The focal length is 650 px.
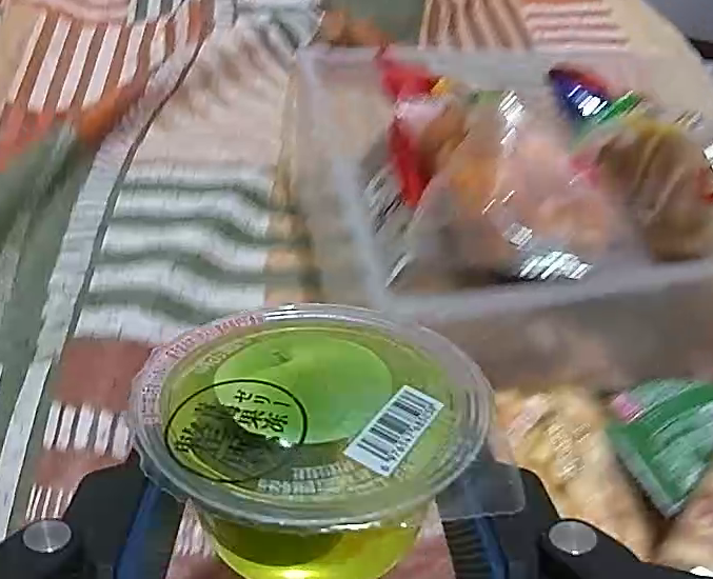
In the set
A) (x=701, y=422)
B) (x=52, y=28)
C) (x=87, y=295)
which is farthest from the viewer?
(x=52, y=28)

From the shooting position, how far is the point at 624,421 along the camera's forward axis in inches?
8.48

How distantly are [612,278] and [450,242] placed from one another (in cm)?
5.2

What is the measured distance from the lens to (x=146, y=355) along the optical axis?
9.29 inches

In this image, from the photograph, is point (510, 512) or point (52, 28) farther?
point (52, 28)

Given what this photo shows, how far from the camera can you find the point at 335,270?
0.783ft

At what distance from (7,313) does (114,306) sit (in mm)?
48

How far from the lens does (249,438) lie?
3.66 inches

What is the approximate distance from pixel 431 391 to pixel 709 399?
16.2cm

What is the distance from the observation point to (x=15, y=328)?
0.238 meters

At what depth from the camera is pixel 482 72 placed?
0.970ft

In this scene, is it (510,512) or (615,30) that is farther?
(615,30)

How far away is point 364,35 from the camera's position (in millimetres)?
541

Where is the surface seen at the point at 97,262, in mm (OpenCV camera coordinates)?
(-111, -11, 262)

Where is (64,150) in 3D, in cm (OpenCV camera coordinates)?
(-14.0, -6.6, 28.4)

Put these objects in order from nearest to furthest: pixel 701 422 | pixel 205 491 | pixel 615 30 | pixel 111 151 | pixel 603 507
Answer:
pixel 205 491, pixel 603 507, pixel 701 422, pixel 111 151, pixel 615 30

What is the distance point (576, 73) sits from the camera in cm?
29.7

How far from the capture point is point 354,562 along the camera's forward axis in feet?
0.334

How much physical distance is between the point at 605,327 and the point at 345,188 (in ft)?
0.311

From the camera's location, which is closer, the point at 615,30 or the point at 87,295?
the point at 87,295

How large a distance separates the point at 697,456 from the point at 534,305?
0.087 m

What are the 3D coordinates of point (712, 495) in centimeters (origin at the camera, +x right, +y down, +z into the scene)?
(10.5, 6.2, 16.3)

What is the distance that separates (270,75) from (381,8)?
180 mm
